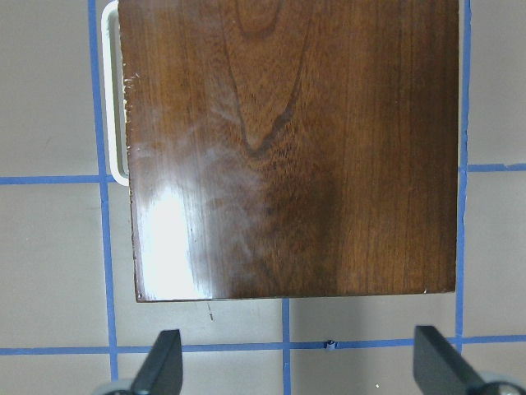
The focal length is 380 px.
Please state the horizontal and vertical adjustment that aligns the gripper's axis with the white handle at <110, 16>.
(a) right: 0.168 metres; up: 0.212 metres (b) right: 0.168 metres; down: 0.212 metres (c) left: 0.168 metres; up: 0.212 metres (d) left: 0.168 metres; down: 0.212 metres
Answer: c
Going 0.5 metres along the direction the fingers point: short of the white handle at <110, 16> still?
(a) Yes (b) No
Answer: b
